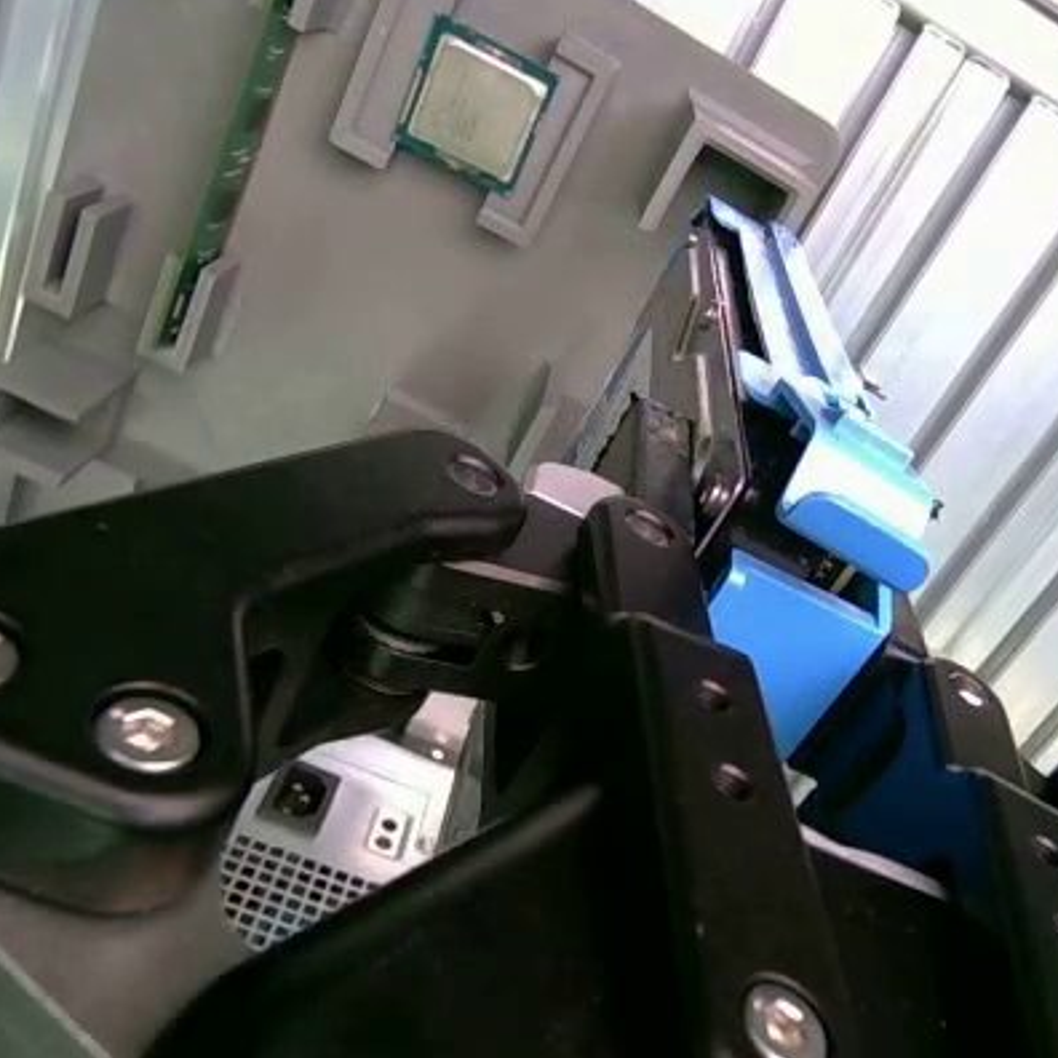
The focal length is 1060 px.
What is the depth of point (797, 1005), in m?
0.066
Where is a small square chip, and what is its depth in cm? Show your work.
Pixel: (474, 102)
Edges: (449, 167), (497, 45)
Size in pixels = sqrt((497 - 449)^2 + (167 - 45)^2) = 131 px
Actual size ≈ 3.6 cm
Depth = focal length * actual size / size in pixels = 1060 * 3.6 / 131 = 29.1 cm
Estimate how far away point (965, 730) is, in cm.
11.6
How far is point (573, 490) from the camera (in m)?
0.128
